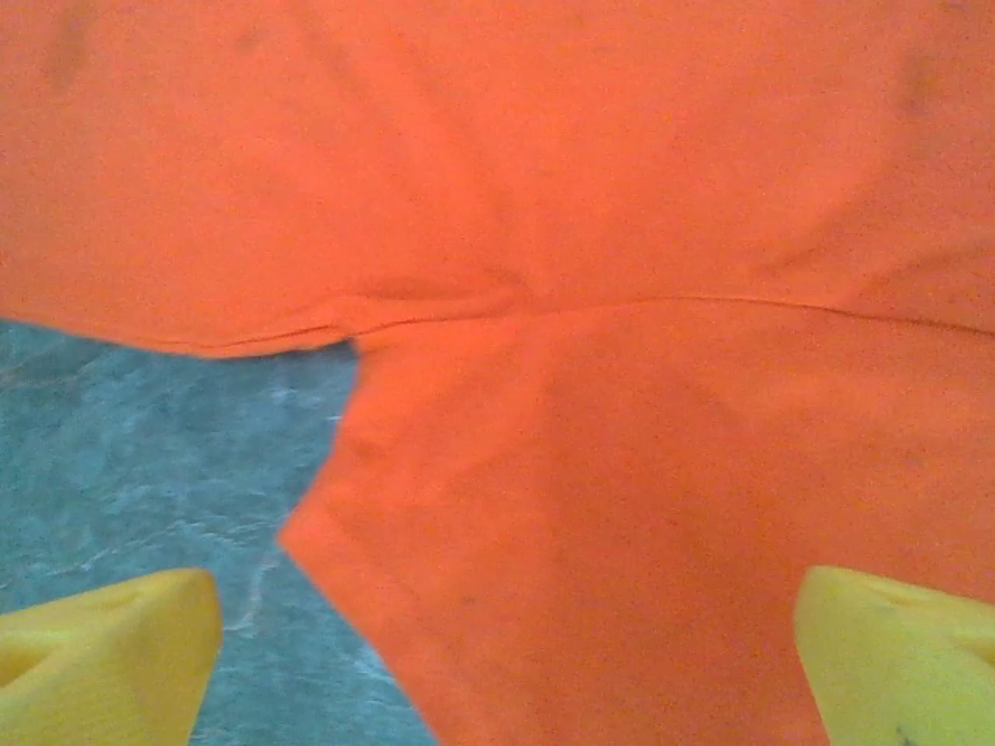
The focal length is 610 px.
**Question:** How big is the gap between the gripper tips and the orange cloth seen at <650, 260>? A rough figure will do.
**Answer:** Around 11 cm to the orange cloth seen at <650, 260>.

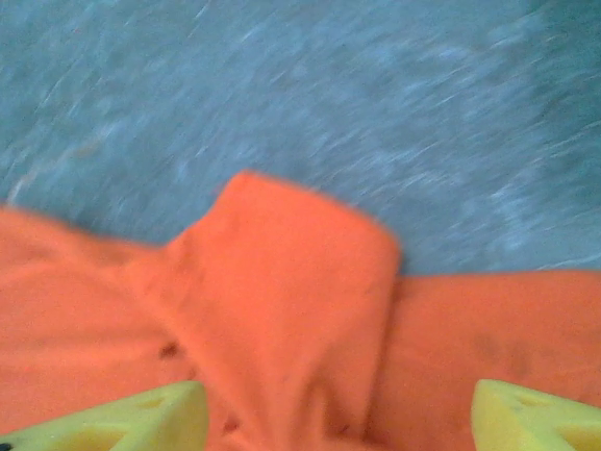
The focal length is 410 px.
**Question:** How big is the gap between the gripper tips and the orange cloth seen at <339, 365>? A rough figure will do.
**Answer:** Around 8 cm to the orange cloth seen at <339, 365>.

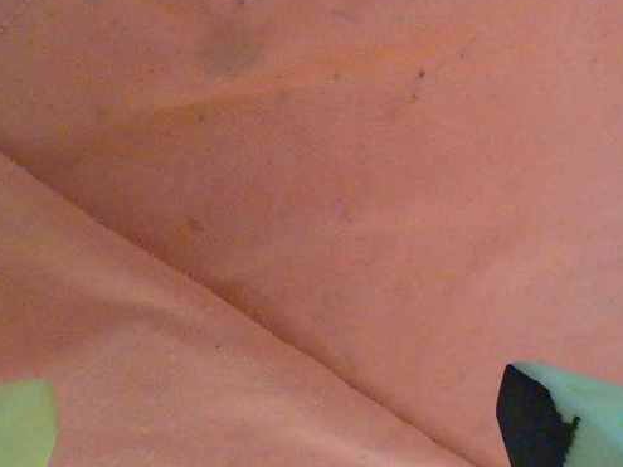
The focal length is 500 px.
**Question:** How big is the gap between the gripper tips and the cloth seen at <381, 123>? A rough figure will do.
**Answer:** Around 8 cm to the cloth seen at <381, 123>.

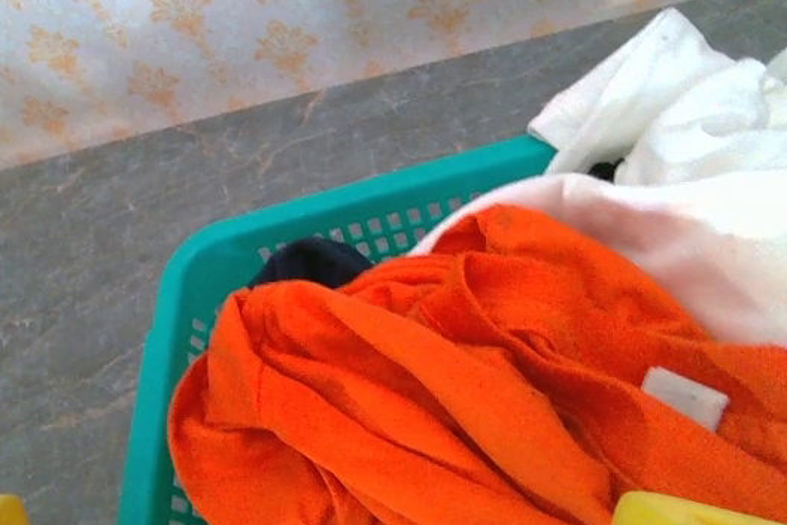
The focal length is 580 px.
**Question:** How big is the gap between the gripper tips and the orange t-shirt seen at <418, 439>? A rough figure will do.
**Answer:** Around 8 cm to the orange t-shirt seen at <418, 439>.

